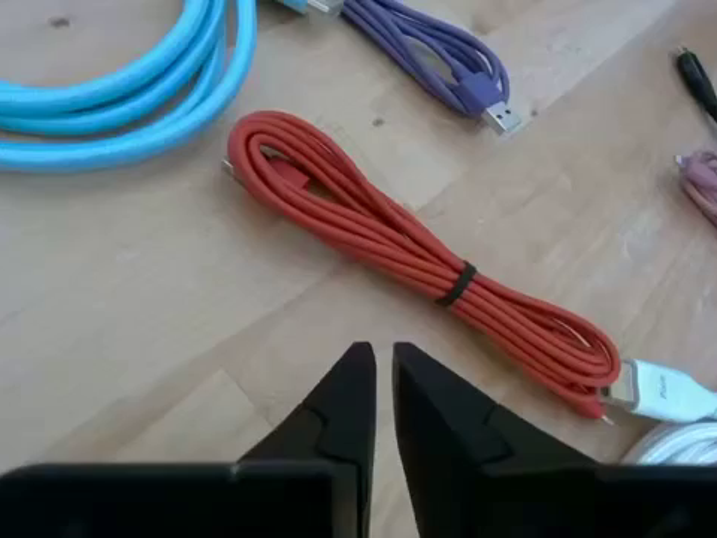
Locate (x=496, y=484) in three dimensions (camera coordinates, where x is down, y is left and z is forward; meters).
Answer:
(0.024, -0.015, 0.054)

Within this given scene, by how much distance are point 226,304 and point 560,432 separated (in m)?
0.129

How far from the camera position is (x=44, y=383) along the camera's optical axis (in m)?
0.127

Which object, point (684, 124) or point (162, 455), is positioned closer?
point (162, 455)

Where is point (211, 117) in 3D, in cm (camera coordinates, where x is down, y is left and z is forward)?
(-4.9, 4.8, 15.6)

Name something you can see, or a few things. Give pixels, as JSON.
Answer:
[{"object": "red cable", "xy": [429, 269]}]

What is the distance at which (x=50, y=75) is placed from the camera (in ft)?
0.509

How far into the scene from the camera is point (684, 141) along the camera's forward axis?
270mm

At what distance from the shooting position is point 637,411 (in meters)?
0.180

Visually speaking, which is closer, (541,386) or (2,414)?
(2,414)

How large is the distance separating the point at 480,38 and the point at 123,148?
18.0 centimetres

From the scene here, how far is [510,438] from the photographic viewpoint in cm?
6.5

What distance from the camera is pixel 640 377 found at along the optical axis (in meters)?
0.181

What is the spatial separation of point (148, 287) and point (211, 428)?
46mm

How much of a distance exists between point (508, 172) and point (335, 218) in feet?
0.315

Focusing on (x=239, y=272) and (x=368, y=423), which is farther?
(x=239, y=272)

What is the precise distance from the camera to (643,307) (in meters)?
0.216

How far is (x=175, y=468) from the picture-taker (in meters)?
0.036
